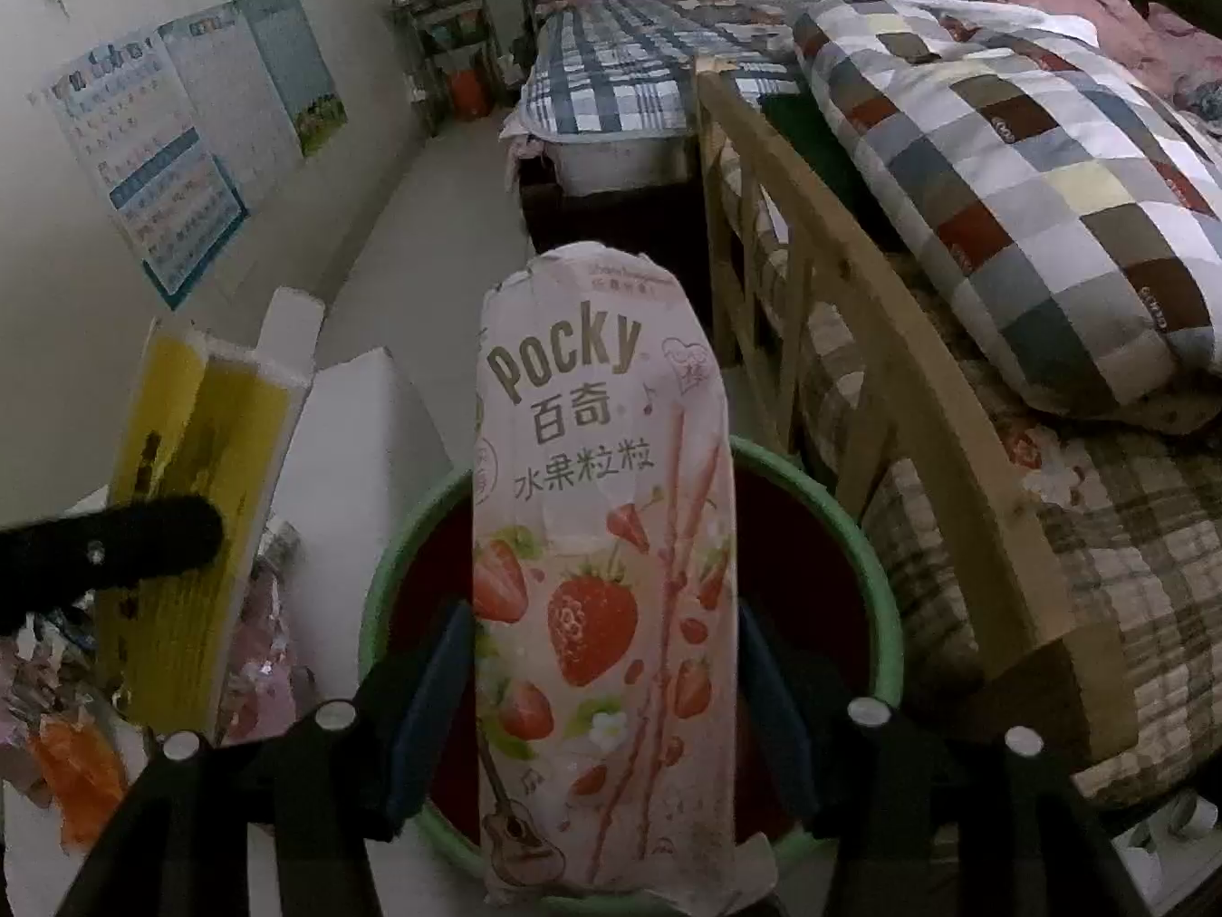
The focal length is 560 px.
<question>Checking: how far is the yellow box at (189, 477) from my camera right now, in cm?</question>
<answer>It's 11 cm away.</answer>
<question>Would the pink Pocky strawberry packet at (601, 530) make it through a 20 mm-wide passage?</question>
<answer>No</answer>
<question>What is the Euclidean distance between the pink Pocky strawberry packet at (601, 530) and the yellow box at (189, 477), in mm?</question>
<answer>About 105 mm apart.</answer>
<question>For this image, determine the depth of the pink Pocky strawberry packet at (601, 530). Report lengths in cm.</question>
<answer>Estimated at 11 cm.</answer>
